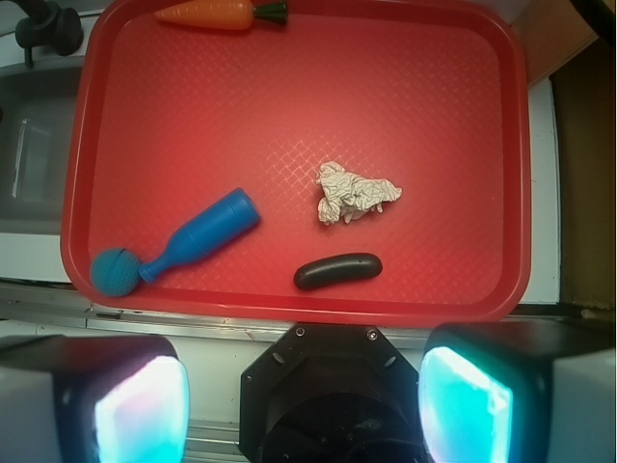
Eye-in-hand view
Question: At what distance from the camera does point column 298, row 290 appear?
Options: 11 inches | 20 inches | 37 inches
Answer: 11 inches

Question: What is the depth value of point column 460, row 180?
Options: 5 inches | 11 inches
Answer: 11 inches

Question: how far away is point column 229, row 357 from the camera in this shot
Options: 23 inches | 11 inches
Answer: 11 inches

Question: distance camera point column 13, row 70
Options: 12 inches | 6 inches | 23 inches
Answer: 12 inches

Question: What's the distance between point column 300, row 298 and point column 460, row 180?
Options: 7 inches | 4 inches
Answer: 7 inches

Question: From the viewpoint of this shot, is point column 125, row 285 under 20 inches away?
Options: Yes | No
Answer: Yes

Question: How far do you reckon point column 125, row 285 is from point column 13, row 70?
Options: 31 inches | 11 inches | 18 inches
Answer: 11 inches

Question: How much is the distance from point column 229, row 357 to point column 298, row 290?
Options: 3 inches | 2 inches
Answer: 3 inches

